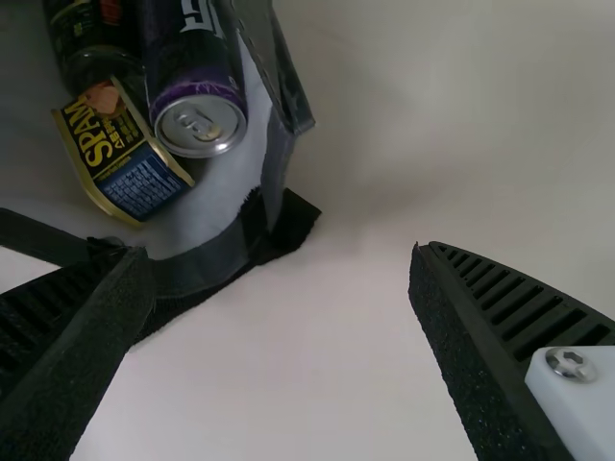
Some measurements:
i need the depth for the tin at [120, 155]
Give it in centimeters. 22.2 centimeters
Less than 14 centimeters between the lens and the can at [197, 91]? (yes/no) No
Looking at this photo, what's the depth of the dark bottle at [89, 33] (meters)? 0.247 meters
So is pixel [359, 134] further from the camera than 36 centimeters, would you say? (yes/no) No
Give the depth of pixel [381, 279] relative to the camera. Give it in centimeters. 20.7 centimeters
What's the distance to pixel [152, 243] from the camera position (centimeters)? 25.5 centimeters
